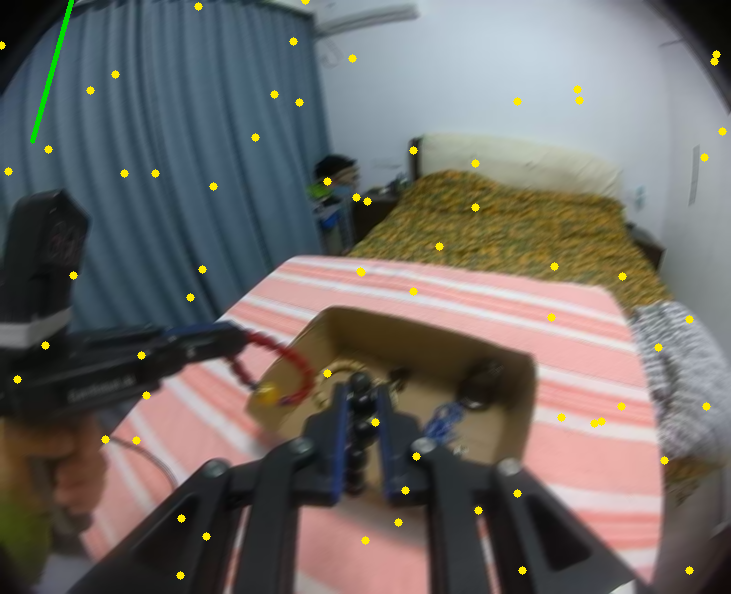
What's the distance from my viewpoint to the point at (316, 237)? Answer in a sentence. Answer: Measured from the camera, the point at (316, 237) is 6.7 ft away.
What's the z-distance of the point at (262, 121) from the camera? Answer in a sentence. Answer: The z-distance from the camera to the point at (262, 121) is 4.5 ft.
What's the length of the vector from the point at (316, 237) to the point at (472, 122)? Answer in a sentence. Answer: The point at (316, 237) and the point at (472, 122) sit about 5.0 ft from each other.
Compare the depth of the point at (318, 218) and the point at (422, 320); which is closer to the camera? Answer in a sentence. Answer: Of the point at (318, 218) and the point at (422, 320), the shallower in depth is the point at (422, 320).
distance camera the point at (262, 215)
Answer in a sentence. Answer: Seen from the camera, the point at (262, 215) lies at a depth of 5.4 ft.
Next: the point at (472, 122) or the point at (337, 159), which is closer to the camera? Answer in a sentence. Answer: Looking at the point at (472, 122) and the point at (337, 159), the camera sits closer to the point at (472, 122).
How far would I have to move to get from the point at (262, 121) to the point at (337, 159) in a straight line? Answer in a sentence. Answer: Measured point to point, the point at (262, 121) and the point at (337, 159) are 3.2 ft apart.
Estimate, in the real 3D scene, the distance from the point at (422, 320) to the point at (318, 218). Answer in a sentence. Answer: Taking depth into account, the point at (422, 320) and the point at (318, 218) are 5.8 ft apart.
